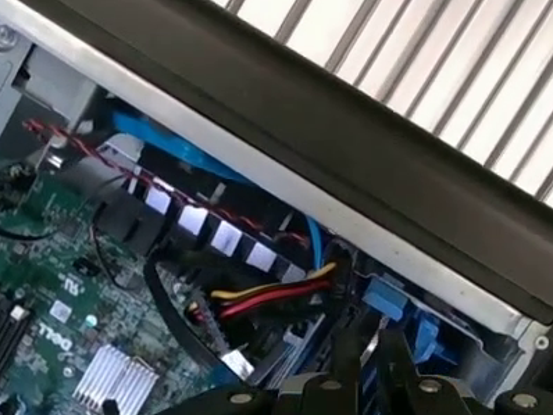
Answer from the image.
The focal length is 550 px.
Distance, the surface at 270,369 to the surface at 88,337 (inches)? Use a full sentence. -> The surface at 270,369 and the surface at 88,337 are 6.1 in apart.
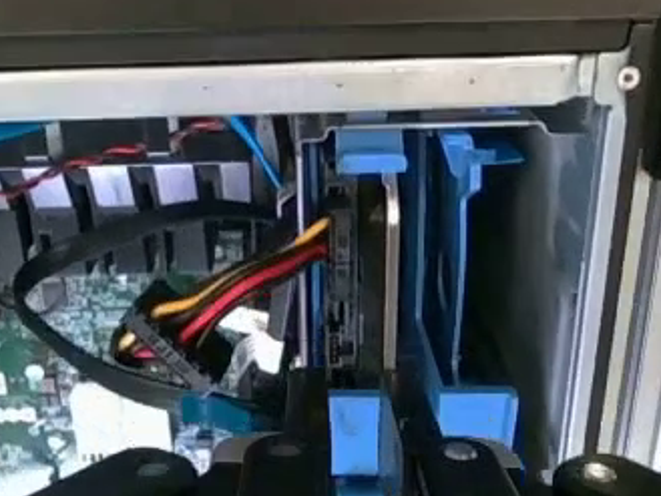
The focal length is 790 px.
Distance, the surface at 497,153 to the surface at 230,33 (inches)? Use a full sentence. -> The surface at 497,153 and the surface at 230,33 are 3.7 in apart.
